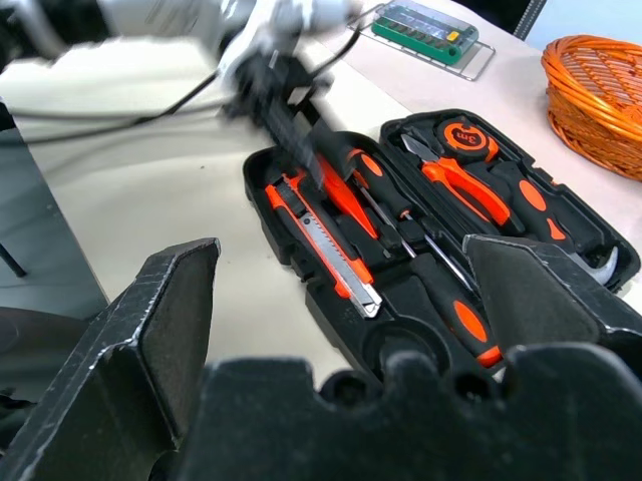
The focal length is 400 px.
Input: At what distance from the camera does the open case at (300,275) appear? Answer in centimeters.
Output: About 29.8 cm
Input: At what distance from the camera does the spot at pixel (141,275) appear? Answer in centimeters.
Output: About 7.6 cm
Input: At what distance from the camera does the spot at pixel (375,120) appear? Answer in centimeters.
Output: About 47.9 cm
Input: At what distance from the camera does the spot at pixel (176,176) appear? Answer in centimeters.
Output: About 36.1 cm
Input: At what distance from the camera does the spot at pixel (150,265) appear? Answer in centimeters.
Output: About 7.9 cm
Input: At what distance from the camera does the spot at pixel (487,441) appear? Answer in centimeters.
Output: About 4.9 cm
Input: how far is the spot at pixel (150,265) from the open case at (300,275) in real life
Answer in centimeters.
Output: About 22.2 cm
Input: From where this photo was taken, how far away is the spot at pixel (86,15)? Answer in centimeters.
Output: About 28.2 cm
